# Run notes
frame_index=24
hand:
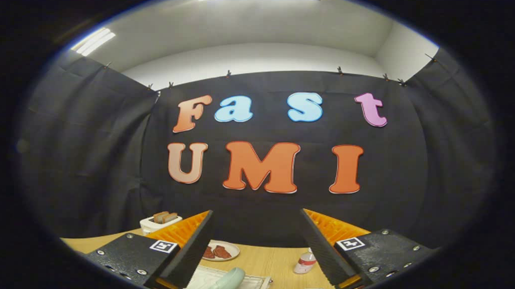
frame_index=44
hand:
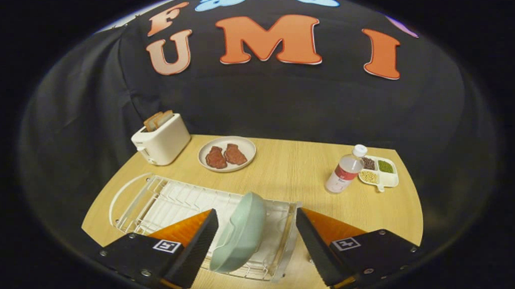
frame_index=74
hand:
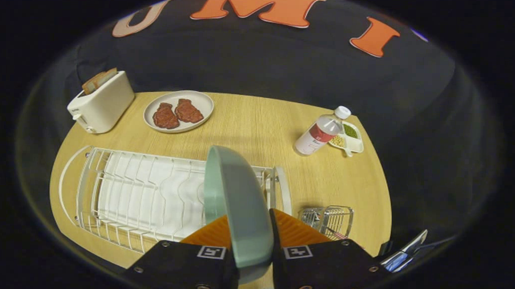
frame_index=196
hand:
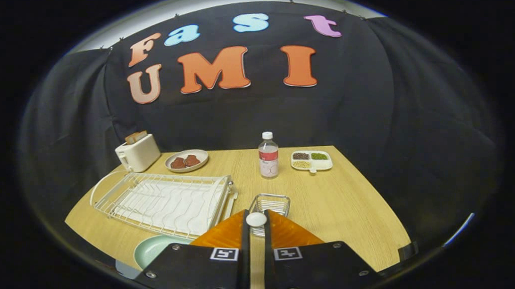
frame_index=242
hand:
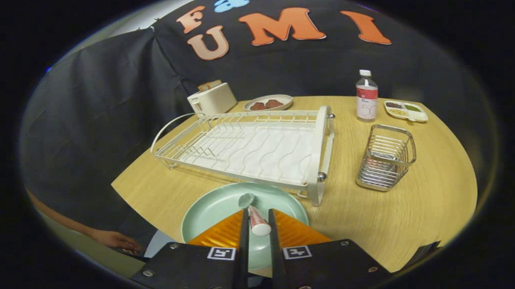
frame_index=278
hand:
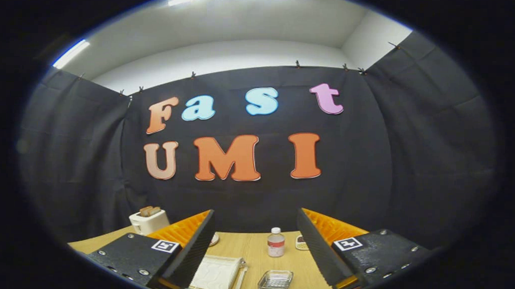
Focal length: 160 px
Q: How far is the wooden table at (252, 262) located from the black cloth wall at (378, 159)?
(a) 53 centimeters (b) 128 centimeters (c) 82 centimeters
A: c
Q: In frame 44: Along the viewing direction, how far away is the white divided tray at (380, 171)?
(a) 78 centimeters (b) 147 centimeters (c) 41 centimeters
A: c
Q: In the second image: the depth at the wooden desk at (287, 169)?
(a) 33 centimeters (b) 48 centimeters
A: b
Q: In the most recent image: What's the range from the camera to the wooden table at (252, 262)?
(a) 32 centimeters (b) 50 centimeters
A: b
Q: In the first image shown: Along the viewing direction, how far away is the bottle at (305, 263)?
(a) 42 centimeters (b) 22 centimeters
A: a
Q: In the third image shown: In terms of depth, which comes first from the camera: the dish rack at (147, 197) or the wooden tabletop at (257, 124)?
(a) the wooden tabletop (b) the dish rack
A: b
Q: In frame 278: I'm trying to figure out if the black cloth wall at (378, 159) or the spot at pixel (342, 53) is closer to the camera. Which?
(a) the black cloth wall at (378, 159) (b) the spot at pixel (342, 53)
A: a
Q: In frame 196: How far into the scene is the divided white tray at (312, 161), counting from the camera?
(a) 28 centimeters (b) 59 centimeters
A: b
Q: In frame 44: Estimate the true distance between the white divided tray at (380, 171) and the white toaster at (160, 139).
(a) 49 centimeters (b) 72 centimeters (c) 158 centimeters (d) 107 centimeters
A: b
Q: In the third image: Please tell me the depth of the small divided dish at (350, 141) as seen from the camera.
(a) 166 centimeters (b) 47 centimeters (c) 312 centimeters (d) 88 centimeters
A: b
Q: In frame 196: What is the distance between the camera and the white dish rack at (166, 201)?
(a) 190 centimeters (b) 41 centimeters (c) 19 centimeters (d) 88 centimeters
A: b
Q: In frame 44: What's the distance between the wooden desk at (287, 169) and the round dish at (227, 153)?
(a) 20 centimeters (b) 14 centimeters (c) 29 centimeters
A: a
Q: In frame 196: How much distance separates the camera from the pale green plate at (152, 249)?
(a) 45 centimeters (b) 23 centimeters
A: b
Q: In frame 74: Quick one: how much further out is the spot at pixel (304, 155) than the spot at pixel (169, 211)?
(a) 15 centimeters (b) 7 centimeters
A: a
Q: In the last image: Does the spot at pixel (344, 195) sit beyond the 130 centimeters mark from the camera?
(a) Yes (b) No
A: b
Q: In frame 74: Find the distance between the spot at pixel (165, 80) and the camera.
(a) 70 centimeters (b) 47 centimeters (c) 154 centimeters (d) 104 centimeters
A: b
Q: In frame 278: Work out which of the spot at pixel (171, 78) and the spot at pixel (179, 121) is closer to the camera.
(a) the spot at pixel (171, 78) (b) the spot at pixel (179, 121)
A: b
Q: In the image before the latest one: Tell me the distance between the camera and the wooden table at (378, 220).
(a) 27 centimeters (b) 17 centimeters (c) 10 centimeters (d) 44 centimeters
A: b
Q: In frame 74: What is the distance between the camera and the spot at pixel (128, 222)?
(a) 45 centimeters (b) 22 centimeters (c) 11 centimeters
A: b
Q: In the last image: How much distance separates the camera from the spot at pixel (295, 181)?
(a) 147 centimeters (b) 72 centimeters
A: b
